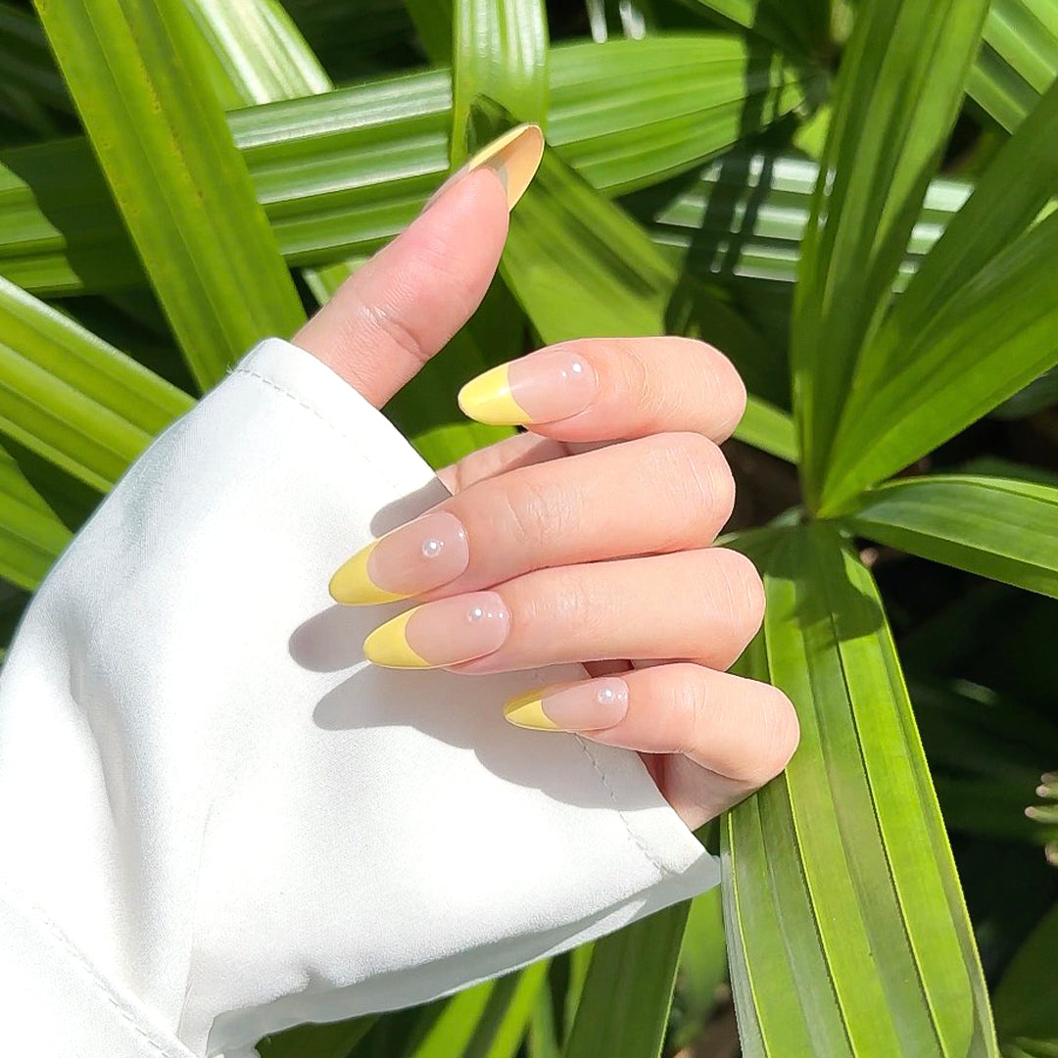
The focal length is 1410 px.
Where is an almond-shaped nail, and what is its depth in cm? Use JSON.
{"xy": [441, 633], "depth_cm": 20.7}
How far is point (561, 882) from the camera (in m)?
0.24
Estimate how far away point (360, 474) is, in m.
0.22
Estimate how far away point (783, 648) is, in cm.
26.9
